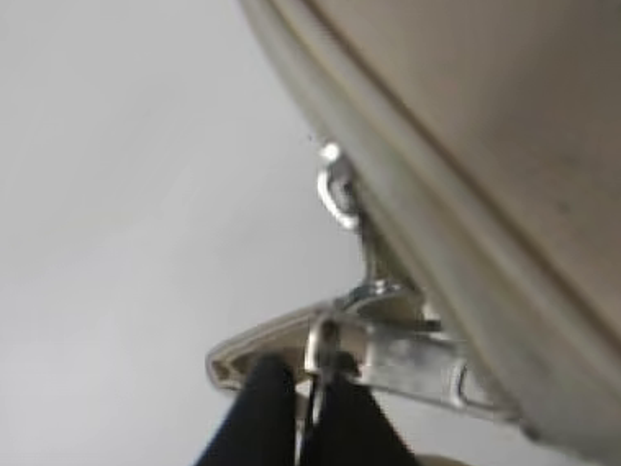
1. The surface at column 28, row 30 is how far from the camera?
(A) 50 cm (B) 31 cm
B
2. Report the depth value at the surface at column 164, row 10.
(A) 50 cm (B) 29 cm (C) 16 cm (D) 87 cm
B
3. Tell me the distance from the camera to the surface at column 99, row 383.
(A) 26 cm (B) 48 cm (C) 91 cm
A
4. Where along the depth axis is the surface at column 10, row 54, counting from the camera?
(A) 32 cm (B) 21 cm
A
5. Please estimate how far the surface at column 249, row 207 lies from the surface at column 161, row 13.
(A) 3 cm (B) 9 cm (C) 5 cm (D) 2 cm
B
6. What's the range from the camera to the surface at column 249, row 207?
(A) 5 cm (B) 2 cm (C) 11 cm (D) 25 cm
D
